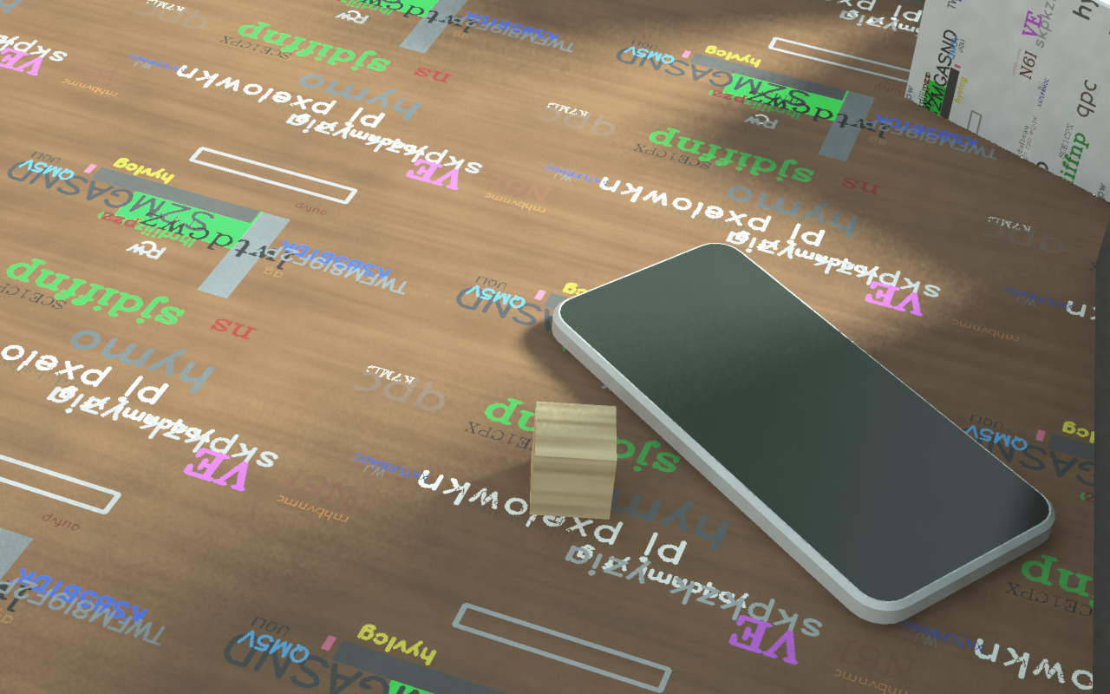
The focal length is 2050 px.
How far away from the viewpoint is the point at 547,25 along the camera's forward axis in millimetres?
753

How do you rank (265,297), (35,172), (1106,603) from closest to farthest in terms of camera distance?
(1106,603) < (265,297) < (35,172)

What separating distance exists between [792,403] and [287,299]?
0.509 feet

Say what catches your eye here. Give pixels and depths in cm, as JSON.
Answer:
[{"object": "phone", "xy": [805, 431], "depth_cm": 57.8}]

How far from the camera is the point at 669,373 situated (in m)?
0.59

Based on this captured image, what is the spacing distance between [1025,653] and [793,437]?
0.293 feet

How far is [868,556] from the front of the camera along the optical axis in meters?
0.54

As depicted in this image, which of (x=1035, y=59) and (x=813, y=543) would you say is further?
(x=1035, y=59)

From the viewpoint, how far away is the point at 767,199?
67.8cm

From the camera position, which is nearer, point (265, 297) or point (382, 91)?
point (265, 297)

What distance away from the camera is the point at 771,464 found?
22.30 inches

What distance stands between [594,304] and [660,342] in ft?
0.08

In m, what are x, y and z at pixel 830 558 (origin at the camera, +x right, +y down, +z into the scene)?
(0.072, 0.056, 0.540)

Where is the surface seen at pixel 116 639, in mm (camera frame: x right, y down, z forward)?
(-109, 73, 511)

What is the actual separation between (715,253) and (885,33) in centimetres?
17.2

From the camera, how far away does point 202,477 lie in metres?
0.56

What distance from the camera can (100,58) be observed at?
71.4 centimetres

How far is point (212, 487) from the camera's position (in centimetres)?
55.5
